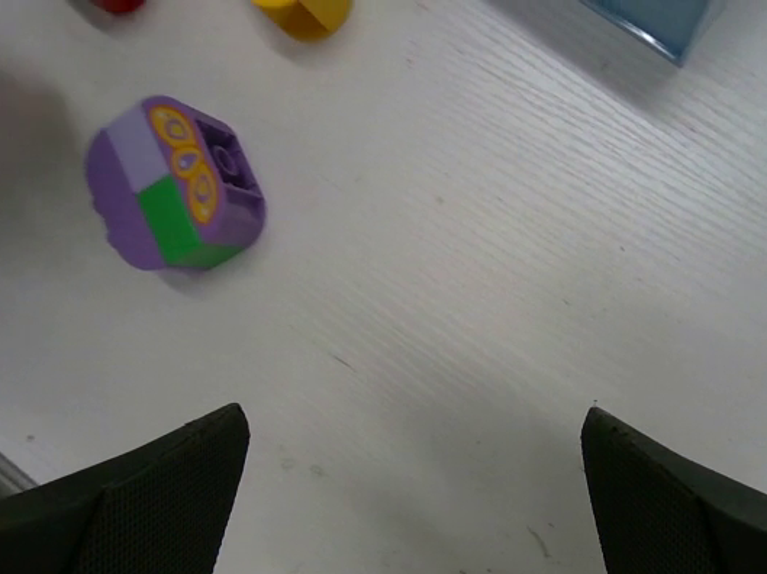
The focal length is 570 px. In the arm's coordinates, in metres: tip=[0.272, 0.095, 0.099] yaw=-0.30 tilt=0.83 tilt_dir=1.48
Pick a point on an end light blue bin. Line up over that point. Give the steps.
End light blue bin: at (670, 25)
Spot straight below the gripper: (471, 378)
Gap right in the image ~ 0.070 m
Gap up in the image ~ 0.125 m
Image right, in the arm's axes = (cos(yaw), sin(yaw)) = (cos(-0.30), sin(-0.30)) = (0.955, -0.296)
Image up, in the arm's axes = (-sin(yaw), cos(yaw)) = (0.296, 0.955)
Move = gap right * image right + gap up * image up = 0.070 * (0.955, -0.296) + 0.125 * (0.296, 0.955) = (0.104, 0.099) m
Target = tip + move = (0.272, 0.095) + (0.104, 0.099) = (0.376, 0.194) m
Distance to move = sqrt(0.104**2 + 0.099**2) = 0.144 m
Already lined up (within 0.02 m)? 0.144 >= 0.02, so no
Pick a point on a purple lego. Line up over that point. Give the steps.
Purple lego: at (180, 203)
Spot straight below the gripper: (471, 378)
Gap right in the image ~ -0.114 m
Gap up in the image ~ 0.070 m
Image right, in the arm's axes = (cos(yaw), sin(yaw)) = (cos(-0.30), sin(-0.30)) = (0.955, -0.296)
Image up, in the arm's axes = (-sin(yaw), cos(yaw)) = (0.296, 0.955)
Move = gap right * image right + gap up * image up = -0.114 * (0.955, -0.296) + 0.070 * (0.296, 0.955) = (-0.088, 0.101) m
Target = tip + move = (0.272, 0.095) + (-0.088, 0.101) = (0.184, 0.196) m
Distance to move = sqrt((-0.088)**2 + 0.101**2) = 0.134 m
Already lined up (within 0.02 m)? 0.134 >= 0.02, so no
